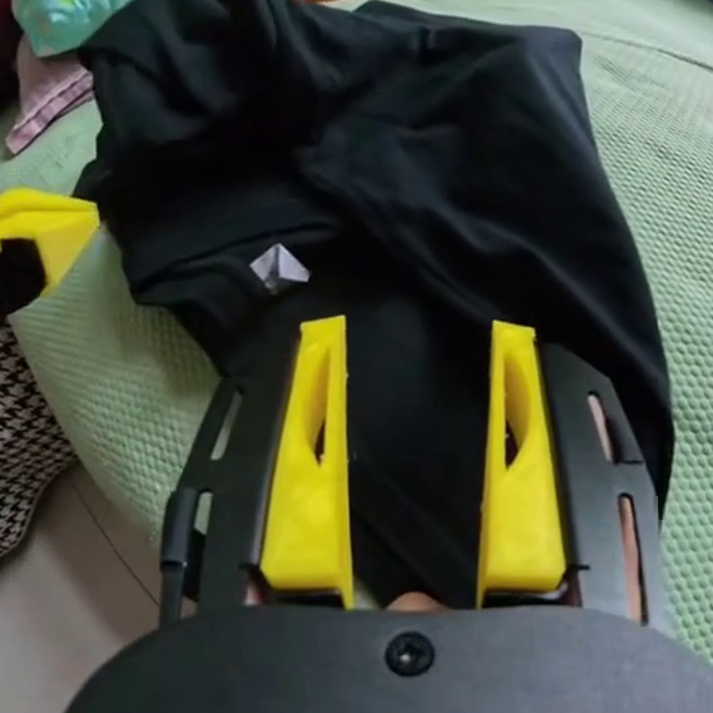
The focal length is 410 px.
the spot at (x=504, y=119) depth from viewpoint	21.1 cm.
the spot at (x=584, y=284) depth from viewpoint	18.2 cm.
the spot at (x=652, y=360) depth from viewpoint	16.5 cm.
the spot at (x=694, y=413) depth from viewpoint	16.9 cm.
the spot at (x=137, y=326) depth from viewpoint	25.8 cm.
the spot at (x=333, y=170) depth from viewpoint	23.8 cm.
